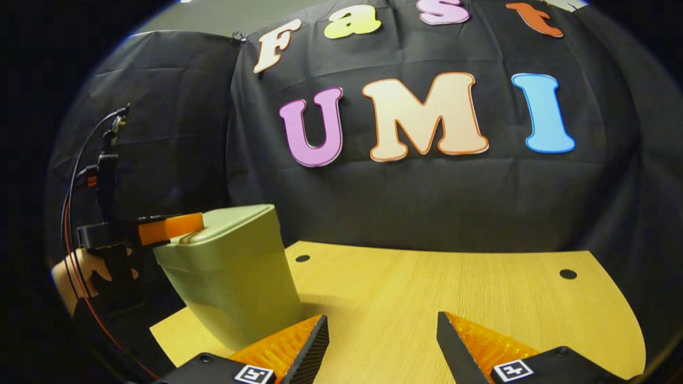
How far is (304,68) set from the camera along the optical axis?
77.9 cm

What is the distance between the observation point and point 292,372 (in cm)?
7.0

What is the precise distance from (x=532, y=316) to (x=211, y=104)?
142.5 cm

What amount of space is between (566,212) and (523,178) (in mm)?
196

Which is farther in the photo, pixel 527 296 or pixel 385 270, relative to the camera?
pixel 385 270

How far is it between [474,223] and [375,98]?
544 millimetres

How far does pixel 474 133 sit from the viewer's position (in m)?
0.537

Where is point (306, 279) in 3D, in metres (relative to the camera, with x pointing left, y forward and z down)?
(0.109, 0.600, 0.282)

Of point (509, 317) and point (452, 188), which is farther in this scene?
point (452, 188)

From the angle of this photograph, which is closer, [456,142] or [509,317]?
[509,317]

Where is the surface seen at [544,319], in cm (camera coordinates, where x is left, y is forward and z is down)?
(-38.6, 22.7, 27.4)

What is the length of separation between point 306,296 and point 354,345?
222mm

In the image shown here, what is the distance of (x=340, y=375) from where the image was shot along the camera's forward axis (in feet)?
0.834

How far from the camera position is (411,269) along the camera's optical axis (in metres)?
0.565

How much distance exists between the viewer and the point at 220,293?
258 mm

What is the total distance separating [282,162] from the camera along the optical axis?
2.954ft

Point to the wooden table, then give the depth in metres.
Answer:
(424, 296), 0.433 metres

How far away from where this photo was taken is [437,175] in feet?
2.018
